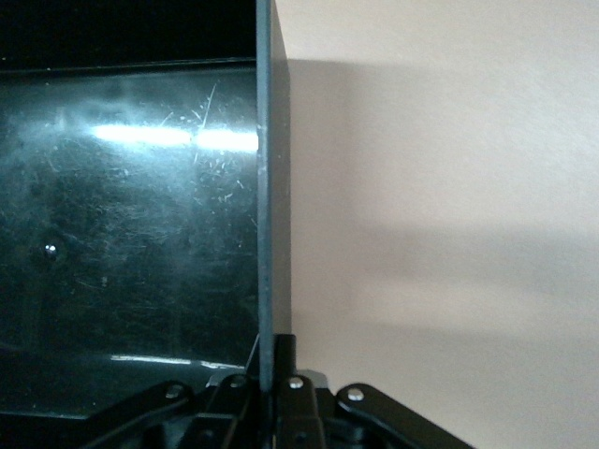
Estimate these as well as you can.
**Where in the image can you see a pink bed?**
I don't see the pink bed anywhere in the frame.

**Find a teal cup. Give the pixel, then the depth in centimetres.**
No teal cup in view, so I can't say.

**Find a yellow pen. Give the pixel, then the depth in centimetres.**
I don't see a yellow pen.

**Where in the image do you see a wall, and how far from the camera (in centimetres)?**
266,188, 10.7 centimetres

